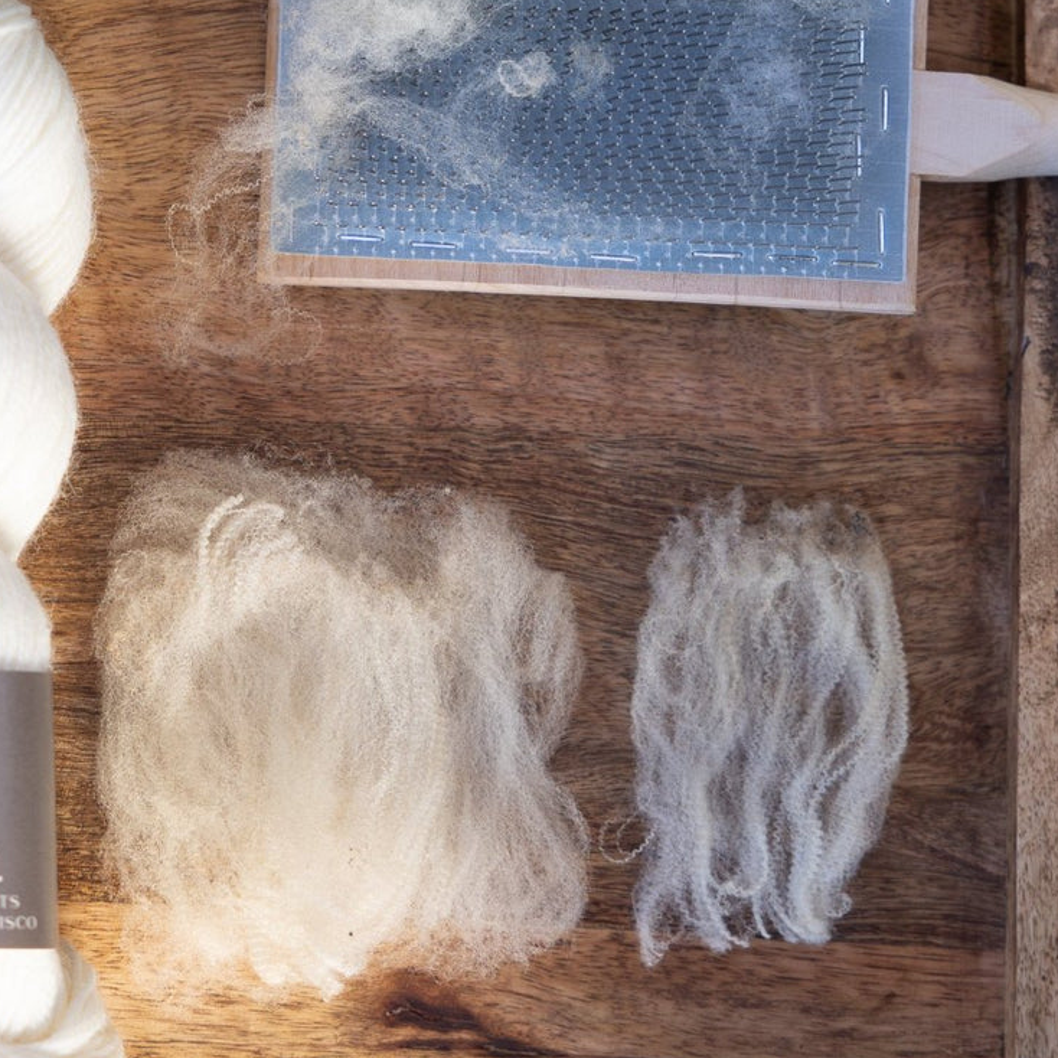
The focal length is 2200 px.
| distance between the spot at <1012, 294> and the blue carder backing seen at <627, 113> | 10.3cm |
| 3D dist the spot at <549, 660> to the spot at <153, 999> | 12.5cm |
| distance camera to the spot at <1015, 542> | 52.3cm |
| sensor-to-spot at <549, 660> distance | 52.5cm |
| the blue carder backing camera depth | 51.7cm |
